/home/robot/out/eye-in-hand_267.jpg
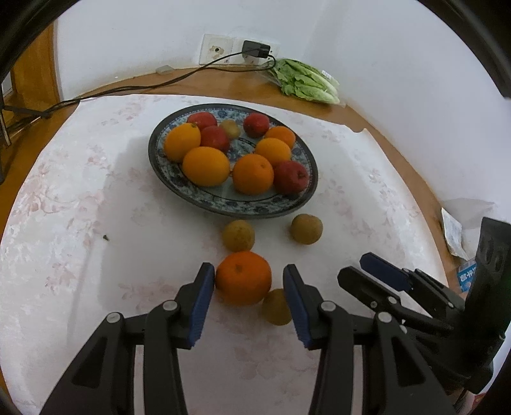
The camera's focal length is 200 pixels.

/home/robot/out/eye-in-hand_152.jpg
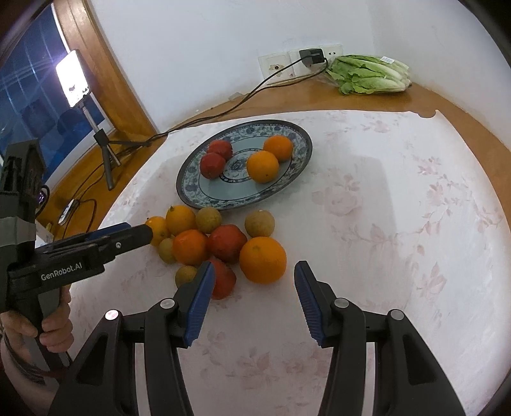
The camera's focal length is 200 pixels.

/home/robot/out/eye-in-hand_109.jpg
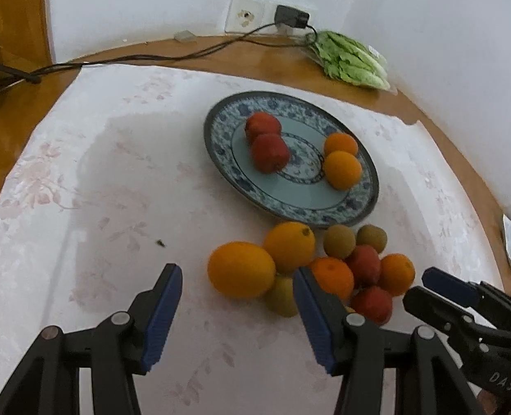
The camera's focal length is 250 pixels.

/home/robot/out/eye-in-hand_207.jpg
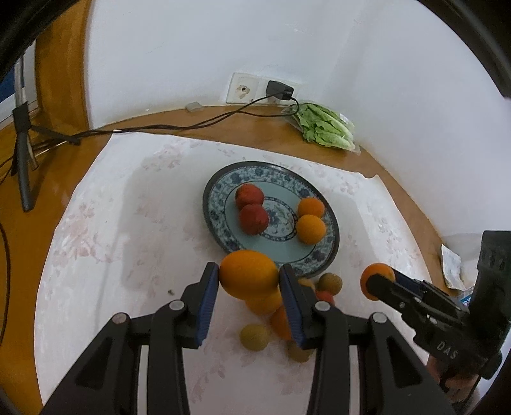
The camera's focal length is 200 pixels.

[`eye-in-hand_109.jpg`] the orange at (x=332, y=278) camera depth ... 144 mm
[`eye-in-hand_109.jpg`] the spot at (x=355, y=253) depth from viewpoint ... 165 mm
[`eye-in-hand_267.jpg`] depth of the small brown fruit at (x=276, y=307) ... 111 mm
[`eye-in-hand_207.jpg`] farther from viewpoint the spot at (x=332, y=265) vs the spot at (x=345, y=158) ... the spot at (x=345, y=158)
